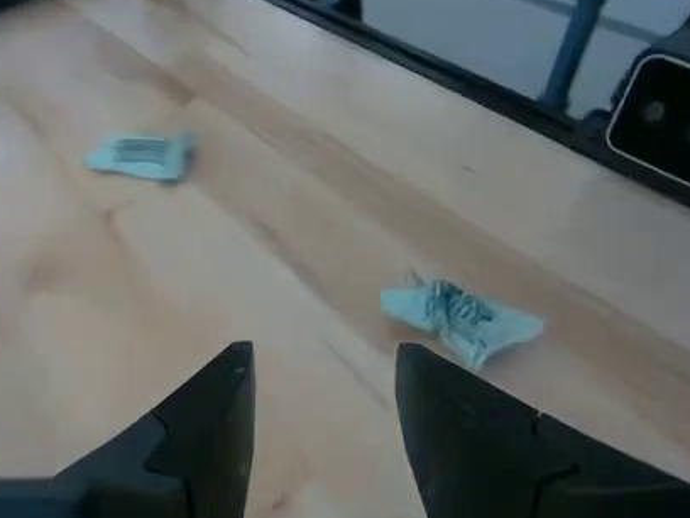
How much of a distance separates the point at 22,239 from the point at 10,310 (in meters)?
0.04

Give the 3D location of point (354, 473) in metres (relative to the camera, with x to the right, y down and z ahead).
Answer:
(0.002, 0.066, 0.169)

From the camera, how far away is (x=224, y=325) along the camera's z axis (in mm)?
205

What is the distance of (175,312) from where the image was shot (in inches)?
8.22

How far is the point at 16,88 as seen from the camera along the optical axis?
0.32m

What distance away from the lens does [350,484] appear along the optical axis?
16.7cm

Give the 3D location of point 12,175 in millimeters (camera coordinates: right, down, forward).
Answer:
(-172, -44, 265)

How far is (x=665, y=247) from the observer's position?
0.23 metres

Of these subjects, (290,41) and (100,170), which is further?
(290,41)

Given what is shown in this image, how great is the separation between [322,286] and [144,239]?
0.08 m

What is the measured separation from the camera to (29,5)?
15.27 inches

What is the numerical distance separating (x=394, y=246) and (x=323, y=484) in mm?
101

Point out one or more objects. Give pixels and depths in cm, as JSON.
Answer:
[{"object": "flat packet", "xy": [137, 156], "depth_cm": 26.4}]

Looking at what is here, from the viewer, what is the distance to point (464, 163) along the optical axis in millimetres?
262

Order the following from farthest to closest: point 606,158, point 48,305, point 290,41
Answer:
point 290,41 → point 606,158 → point 48,305

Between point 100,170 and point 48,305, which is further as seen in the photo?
point 100,170

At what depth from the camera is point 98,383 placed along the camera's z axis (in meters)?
0.19

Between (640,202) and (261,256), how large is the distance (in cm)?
16.0
